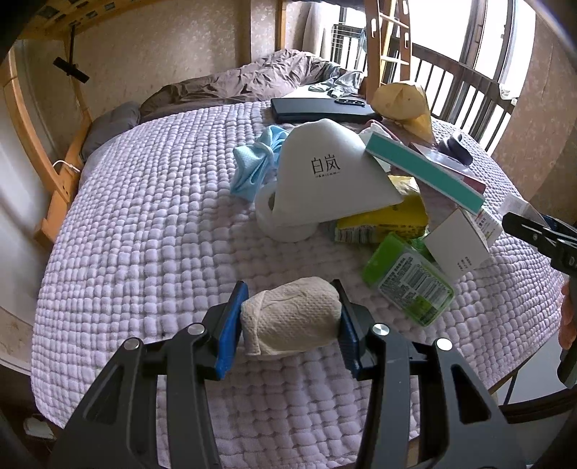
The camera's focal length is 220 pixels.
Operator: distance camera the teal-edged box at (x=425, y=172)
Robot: 0.108 metres
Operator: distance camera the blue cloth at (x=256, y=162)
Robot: 0.160 metres
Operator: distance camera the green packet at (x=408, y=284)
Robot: 0.119 metres
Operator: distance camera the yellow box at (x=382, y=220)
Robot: 0.137 metres
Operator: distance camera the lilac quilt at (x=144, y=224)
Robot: 0.166 metres
